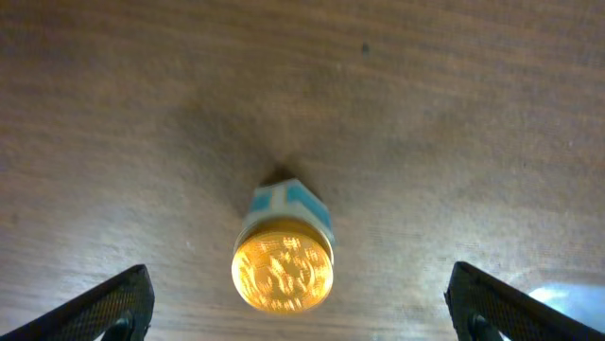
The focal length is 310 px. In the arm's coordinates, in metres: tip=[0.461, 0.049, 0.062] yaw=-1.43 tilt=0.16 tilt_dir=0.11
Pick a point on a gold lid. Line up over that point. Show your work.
Gold lid: at (282, 274)
Where the gripper would land: (301, 243)
Offset right in the image ~ -0.007 m
Offset up in the image ~ -0.012 m
Image right, in the arm's axes = (cos(yaw), sin(yaw)) = (cos(-1.43), sin(-1.43)) = (0.140, -0.990)
Image up, in the arm's axes = (-sin(yaw), cos(yaw)) = (0.990, 0.140)
Move = offset right * image right + offset up * image up = -0.007 * (0.140, -0.990) + (-0.012) * (0.990, 0.140) = (-0.013, 0.005) m
New position = tip + move = (0.461, 0.049) + (-0.013, 0.005) = (0.448, 0.054) m
Distance to move = sqrt((-0.013)**2 + 0.005**2) = 0.014 m
Lined up before moving (within 0.02 m)? 0.014 < 0.02, so yes
